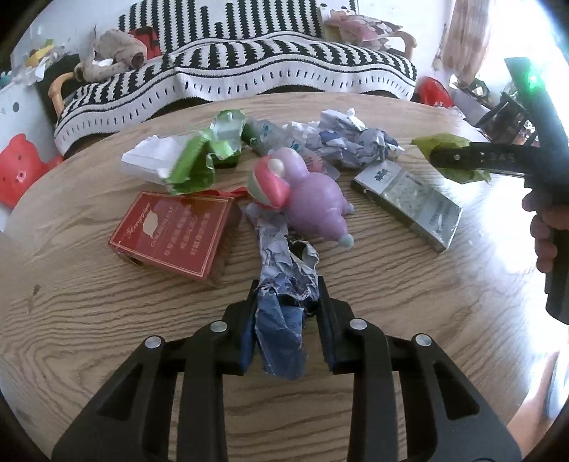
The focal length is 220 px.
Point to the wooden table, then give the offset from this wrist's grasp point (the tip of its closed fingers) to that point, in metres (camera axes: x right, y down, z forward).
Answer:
(107, 320), offset (-0.131, 0.031, -0.019)

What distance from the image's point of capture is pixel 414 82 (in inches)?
29.27

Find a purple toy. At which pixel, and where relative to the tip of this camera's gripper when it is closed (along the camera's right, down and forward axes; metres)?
[315,201], offset (0.017, -0.051, -0.012)

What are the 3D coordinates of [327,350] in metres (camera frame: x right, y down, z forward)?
(0.016, 0.047, 0.075)

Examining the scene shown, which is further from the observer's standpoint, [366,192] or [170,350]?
[366,192]

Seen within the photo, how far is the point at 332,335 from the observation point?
75 mm

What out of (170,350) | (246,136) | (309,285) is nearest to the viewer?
(170,350)

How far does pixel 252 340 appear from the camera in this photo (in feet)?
0.27

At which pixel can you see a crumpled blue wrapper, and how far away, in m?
[283, 302], 0.102 m

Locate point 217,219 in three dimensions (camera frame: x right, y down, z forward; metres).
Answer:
(-0.042, -0.007, 0.131)

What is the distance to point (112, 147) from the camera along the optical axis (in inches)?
9.50

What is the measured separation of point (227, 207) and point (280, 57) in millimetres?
739

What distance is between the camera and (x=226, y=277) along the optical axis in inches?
5.45

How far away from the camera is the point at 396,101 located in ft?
1.17

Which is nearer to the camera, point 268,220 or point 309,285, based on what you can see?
point 309,285

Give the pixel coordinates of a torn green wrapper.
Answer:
(199, 162)

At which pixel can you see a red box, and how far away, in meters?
(176, 235), 0.126 meters

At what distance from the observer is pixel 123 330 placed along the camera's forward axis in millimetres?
110

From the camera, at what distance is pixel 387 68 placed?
26.58 inches

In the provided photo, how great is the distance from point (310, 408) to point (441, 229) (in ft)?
0.54

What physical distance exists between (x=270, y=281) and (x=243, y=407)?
0.08m

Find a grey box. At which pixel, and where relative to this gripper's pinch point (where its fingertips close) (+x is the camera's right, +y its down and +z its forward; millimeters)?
(409,203), offset (106, -58, 35)

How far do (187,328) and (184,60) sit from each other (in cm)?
81.7
